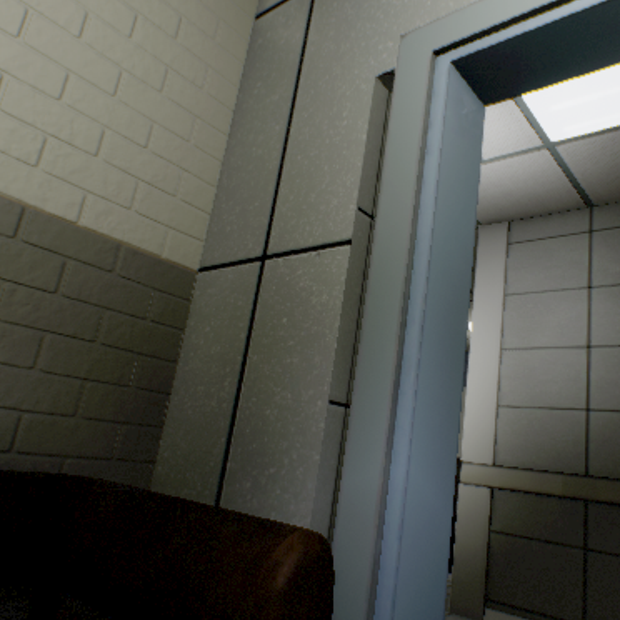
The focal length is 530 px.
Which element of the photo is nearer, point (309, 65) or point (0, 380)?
point (0, 380)

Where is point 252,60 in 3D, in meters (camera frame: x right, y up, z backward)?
(-0.19, 0.89, -1.98)

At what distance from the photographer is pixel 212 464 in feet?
4.85

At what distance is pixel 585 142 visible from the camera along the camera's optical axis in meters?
3.35

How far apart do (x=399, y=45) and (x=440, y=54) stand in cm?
14

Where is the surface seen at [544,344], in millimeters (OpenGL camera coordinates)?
(1918, -278, -4106)

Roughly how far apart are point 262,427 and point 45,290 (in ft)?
2.16

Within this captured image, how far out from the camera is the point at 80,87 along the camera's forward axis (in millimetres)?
1592

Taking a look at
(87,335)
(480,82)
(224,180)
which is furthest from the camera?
(224,180)

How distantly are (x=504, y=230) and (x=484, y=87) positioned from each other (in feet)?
11.6

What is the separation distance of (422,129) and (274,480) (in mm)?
920

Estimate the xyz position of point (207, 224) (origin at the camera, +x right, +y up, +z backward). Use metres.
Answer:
(-0.32, 0.28, -1.85)

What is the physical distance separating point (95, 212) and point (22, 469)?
27.1 inches

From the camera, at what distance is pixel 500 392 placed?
14.0ft

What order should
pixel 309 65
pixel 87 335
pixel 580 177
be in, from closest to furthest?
pixel 87 335, pixel 309 65, pixel 580 177

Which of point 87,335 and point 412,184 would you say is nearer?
point 412,184

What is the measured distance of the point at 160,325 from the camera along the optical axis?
1705mm

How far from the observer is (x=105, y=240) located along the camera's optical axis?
1.61 m

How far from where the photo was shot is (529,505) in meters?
3.84

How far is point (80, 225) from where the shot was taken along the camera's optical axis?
61.6 inches

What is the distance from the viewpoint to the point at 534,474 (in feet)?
12.6

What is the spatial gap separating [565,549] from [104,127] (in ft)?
12.5

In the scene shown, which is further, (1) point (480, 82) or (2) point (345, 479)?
(1) point (480, 82)
